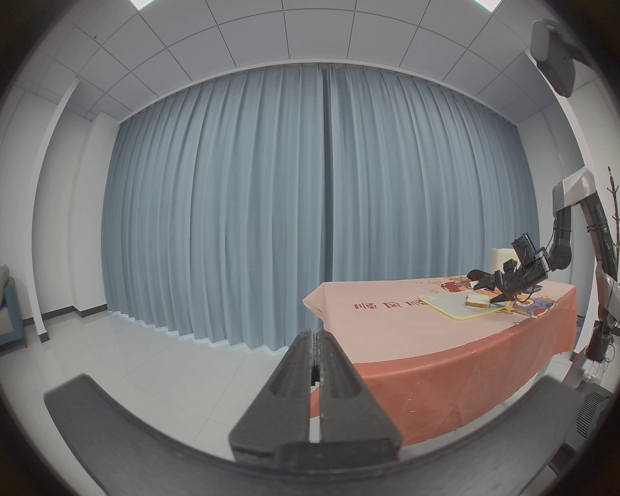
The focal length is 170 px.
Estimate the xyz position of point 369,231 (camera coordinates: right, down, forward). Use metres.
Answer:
(0.464, -0.127, 1.281)

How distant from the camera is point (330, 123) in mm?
1224

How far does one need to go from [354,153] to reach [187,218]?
1.514m

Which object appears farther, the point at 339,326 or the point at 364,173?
the point at 364,173

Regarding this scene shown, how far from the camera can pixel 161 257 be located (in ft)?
4.220

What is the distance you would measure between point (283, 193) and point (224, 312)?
1092 millimetres

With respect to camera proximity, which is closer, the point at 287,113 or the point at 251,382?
the point at 251,382

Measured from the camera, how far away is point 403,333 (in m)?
0.295

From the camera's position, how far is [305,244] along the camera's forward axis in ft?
4.100

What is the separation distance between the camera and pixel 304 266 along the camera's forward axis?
49.39 inches

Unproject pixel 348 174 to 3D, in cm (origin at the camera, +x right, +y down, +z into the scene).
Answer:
(30.5, -58.0, 125.2)

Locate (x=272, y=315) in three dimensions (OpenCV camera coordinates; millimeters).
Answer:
(-300, 534, 1268)

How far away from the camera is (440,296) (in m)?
0.473

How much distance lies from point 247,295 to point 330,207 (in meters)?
0.942

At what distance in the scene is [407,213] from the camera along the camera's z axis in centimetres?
121.9

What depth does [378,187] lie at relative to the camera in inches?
49.10

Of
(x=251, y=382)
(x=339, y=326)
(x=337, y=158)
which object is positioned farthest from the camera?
(x=337, y=158)

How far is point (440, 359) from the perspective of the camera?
198mm

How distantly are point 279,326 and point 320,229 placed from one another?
0.845 metres

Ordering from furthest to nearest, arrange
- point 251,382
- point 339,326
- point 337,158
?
point 337,158
point 251,382
point 339,326

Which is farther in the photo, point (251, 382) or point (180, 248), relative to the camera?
point (180, 248)

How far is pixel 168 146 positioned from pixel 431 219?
2.623 m

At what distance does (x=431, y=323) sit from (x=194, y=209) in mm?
1674
